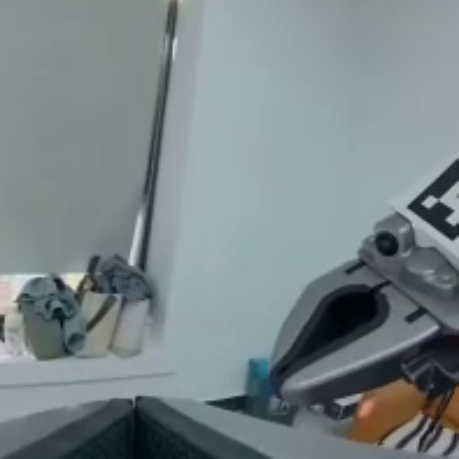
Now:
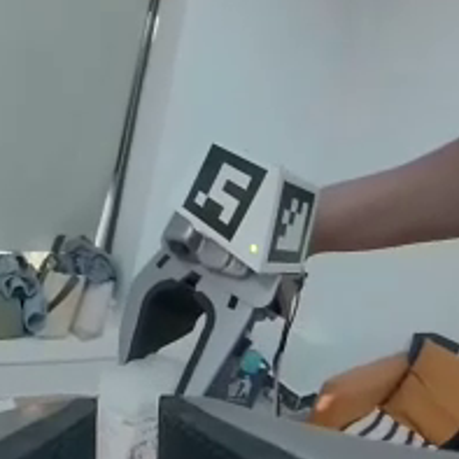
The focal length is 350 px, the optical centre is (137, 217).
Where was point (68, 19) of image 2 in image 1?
[89, 48]
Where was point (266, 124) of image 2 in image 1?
[287, 136]
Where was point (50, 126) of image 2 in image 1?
[78, 152]
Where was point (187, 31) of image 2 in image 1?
[204, 50]
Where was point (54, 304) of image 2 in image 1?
[93, 323]
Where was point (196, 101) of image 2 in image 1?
[218, 119]
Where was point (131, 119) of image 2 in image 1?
[156, 140]
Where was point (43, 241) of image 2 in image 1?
[78, 262]
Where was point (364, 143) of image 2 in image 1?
[388, 145]
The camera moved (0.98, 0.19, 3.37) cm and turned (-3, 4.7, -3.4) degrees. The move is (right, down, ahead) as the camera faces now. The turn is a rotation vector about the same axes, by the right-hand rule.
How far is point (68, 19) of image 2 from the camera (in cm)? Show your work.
Match in image 1: (89, 48)
Lens distortion: too large to triangulate
Depth by eye: about 127.7 cm
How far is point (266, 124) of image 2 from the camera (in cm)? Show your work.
Match in image 1: (287, 136)
Lens distortion: too large to triangulate
Depth by eye: about 151.5 cm
